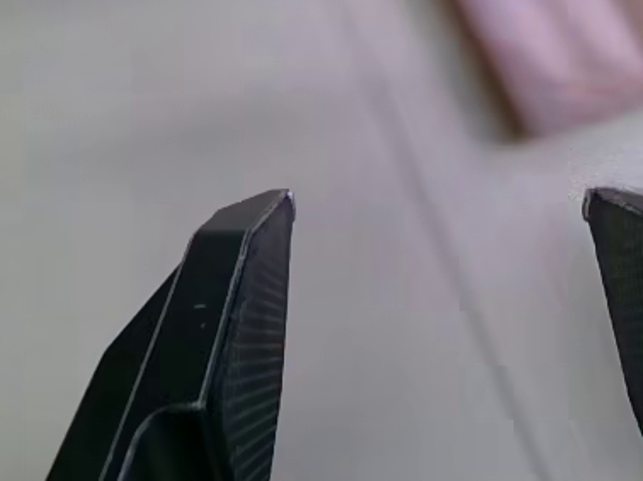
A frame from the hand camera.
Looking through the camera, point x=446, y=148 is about 28.4 centimetres away.
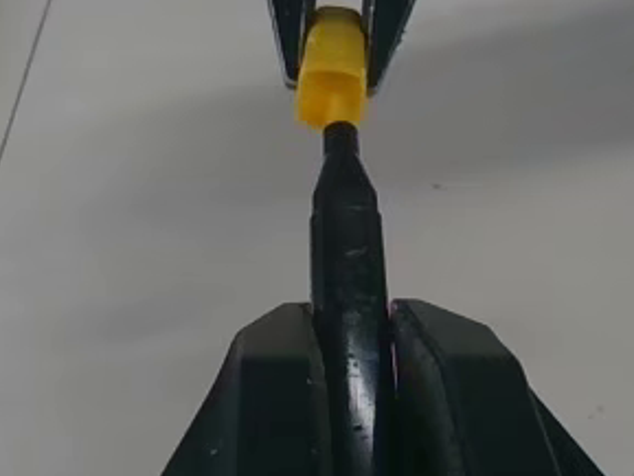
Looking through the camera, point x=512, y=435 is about 6.9 centimetres away.
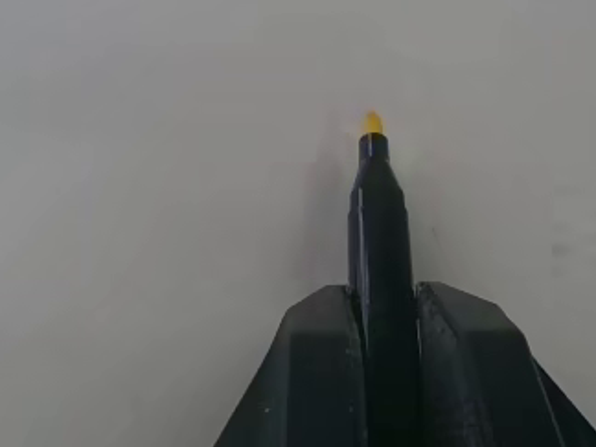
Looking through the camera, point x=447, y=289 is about 9.2 centimetres away.
